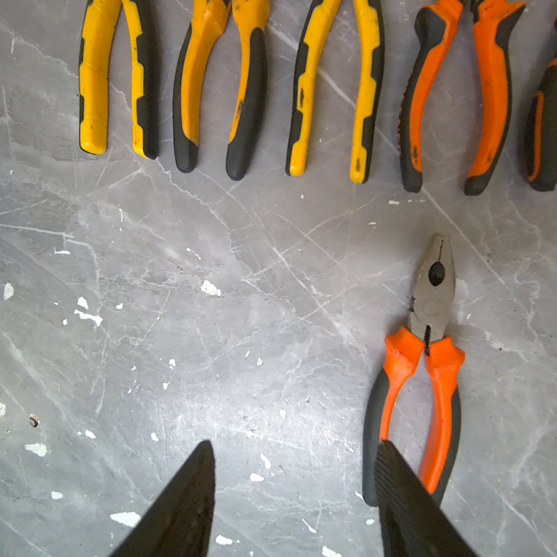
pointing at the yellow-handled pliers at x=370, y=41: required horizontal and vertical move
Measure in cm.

Right 4.4 centimetres / up 12.1 centimetres.

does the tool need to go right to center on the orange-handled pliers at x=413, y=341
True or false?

True.

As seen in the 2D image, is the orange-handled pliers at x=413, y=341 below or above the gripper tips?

Above.

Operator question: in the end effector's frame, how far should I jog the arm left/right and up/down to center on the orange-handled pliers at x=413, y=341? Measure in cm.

Right 7.2 centimetres / down 2.4 centimetres.

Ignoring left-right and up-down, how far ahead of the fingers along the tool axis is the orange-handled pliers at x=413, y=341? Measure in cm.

About 8.7 centimetres.

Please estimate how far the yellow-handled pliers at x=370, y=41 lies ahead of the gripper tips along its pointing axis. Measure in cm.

About 15.0 centimetres.

